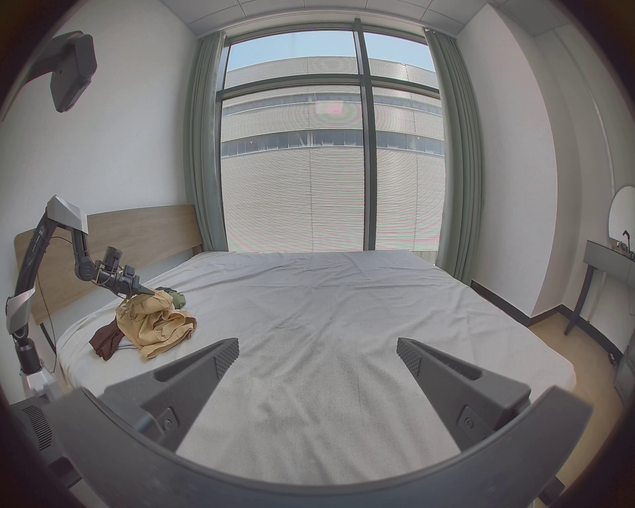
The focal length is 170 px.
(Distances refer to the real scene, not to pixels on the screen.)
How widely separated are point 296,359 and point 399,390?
264 mm

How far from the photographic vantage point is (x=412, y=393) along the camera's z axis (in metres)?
0.275

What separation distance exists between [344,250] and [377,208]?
1.624 ft

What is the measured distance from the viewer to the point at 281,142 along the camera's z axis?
1388 mm

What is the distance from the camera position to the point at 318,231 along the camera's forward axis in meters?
1.583

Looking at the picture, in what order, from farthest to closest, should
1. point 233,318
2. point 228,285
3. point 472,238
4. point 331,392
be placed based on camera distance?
point 472,238 > point 228,285 > point 233,318 > point 331,392

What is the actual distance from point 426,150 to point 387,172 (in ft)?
1.514

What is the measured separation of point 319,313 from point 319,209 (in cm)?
110.9

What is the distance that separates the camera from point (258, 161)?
1.433m

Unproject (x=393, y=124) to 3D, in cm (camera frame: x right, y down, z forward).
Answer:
(68.3, -117.0, 123.1)

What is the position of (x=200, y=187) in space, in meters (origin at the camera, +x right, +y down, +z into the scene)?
(-1.070, -0.610, 1.319)

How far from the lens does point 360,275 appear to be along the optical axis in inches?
36.74

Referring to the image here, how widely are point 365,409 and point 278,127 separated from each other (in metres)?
1.906

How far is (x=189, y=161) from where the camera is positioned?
1.261m

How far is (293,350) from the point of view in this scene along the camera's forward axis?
44.4 cm

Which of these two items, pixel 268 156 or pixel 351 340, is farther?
pixel 268 156

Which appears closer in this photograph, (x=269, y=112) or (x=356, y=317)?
(x=356, y=317)

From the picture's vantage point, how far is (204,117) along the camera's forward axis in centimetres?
111.6

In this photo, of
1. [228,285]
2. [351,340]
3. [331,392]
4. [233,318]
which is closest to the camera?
[331,392]

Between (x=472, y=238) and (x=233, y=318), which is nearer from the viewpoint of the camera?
(x=233, y=318)

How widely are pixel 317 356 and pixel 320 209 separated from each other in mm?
1307

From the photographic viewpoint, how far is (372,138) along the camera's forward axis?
48.88 inches

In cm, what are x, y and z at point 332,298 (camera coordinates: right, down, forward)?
(6.6, 18.6, 71.7)
